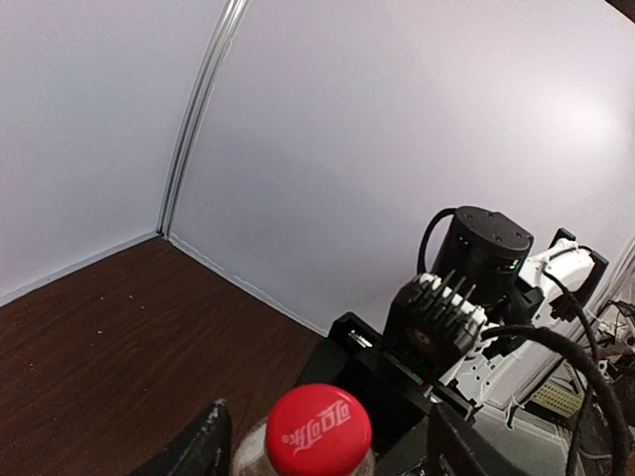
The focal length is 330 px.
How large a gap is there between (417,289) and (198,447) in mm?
94

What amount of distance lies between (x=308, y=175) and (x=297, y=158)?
0.141 ft

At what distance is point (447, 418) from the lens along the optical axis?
0.078m

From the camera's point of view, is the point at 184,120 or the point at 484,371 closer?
the point at 484,371

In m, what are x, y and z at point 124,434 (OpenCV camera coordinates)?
(-0.268, 0.248, 0.341)

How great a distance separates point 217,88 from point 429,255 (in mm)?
603

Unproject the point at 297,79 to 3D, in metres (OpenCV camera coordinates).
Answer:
(-0.060, -0.351, 0.634)

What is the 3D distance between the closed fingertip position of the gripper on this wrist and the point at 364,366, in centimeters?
8.2

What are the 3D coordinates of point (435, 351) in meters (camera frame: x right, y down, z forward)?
(0.045, 0.043, 0.129)

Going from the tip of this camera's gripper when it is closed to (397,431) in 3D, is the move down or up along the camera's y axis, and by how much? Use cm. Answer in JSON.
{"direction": "down", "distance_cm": 4.9}

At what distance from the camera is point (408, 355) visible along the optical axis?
0.541 feet

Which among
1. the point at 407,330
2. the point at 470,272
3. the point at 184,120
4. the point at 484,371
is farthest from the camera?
the point at 184,120

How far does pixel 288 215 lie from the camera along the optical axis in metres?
0.725

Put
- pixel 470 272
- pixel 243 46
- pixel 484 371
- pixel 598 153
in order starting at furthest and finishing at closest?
pixel 243 46, pixel 598 153, pixel 484 371, pixel 470 272

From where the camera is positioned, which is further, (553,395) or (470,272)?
(553,395)

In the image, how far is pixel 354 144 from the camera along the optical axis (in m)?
0.641

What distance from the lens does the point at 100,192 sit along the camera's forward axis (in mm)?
559

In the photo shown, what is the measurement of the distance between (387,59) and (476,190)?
1.018 feet

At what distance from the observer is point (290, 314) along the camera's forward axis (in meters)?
0.768

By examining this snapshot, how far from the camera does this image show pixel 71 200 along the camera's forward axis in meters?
0.492

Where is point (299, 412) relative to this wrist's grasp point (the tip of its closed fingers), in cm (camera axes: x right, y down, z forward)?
(-0.8, -0.9, -1.1)

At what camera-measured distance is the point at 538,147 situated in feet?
1.743

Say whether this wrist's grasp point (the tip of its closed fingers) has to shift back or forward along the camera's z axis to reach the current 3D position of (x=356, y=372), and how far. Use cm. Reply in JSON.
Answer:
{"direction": "forward", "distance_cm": 8.2}

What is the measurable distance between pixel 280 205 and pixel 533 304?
1.852 feet

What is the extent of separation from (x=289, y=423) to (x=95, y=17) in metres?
0.599

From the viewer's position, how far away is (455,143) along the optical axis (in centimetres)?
58.1

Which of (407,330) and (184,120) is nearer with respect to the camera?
(407,330)
